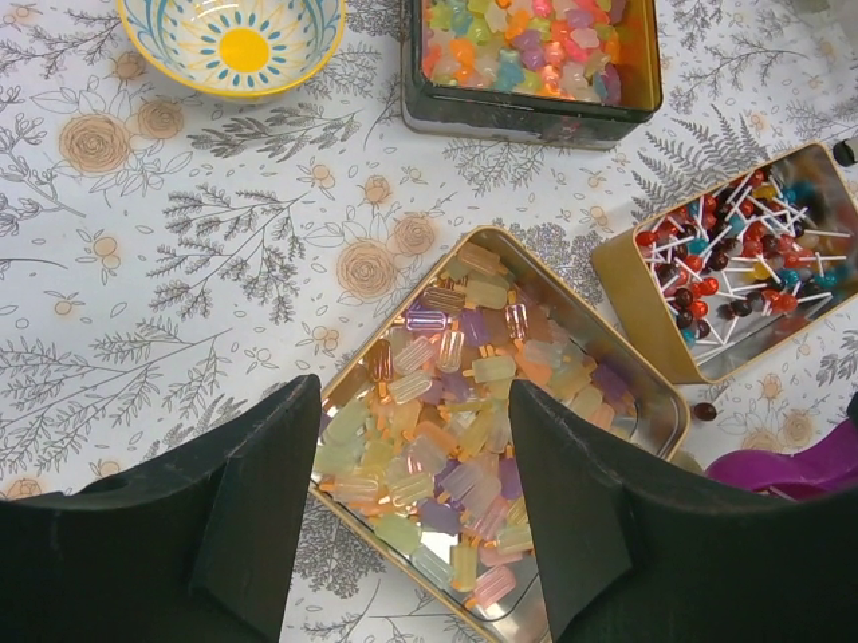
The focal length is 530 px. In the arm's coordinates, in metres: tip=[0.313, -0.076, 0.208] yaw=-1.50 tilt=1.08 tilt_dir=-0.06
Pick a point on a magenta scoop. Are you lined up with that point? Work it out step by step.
Magenta scoop: at (826, 468)
Going straight down, the gripper lands at: (347, 408)
Gap right in the image ≈ 0.218 m
Gap up in the image ≈ -0.028 m
Image right, in the arm's axes = (cos(yaw), sin(yaw)) = (cos(-1.50), sin(-1.50)) = (0.071, -0.997)
Image up, in the arm's axes = (-sin(yaw), cos(yaw)) = (0.997, 0.071)
Move = gap right × image right + gap up × image up = 0.218 × (0.071, -0.997) + (-0.028) × (0.997, 0.071) = (-0.012, -0.219) m
Goal = tip + move = (0.313, -0.076) + (-0.012, -0.219) = (0.301, -0.295) m
Distance to move = √((-0.012)² + (-0.219)²) = 0.219 m
Lined up (within 0.02 m)? 0.219 ≥ 0.02, so no
